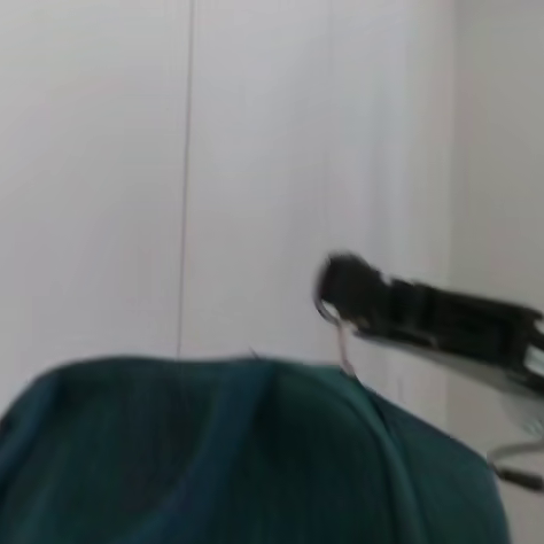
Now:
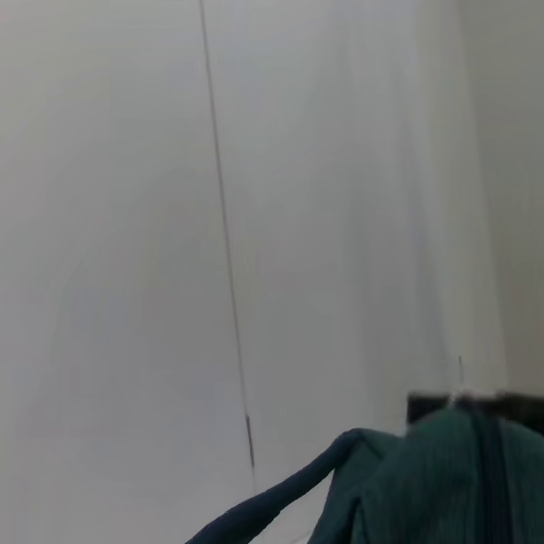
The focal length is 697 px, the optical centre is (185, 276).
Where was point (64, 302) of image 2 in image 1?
[6, 236]
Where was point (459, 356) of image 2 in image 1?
[398, 371]
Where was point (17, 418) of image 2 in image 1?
out of view
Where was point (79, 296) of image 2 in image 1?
[23, 234]
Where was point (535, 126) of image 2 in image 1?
[510, 165]
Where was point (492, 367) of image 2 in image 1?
[429, 389]
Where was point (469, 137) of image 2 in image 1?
[446, 164]
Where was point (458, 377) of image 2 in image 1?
[393, 391]
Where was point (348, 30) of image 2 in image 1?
[342, 34]
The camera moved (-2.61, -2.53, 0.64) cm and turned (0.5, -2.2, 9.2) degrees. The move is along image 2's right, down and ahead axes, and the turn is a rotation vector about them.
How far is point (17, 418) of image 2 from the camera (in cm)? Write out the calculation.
In image 1: out of view, so can't triangulate
Depth ~ 49.0 cm
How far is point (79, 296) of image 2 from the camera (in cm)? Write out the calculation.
In image 1: (23, 234)
Lens distortion: small
Without the rotation = (23, 234) rotated by (-0.5, 2.2, -9.2) degrees = (47, 264)
Shift in x = 47 - 79 = -32 px
Pixels from centre = 47 - 185 = -138 px
Depth = (focal length * move right - pixels from centre * move ahead) / shift = (697 * (-2.61) - (-138) * 0.64) / (-32) = (-1819.17 - (-88.32)) / (-32) = -1730.85 / (-32) = 54.1 cm
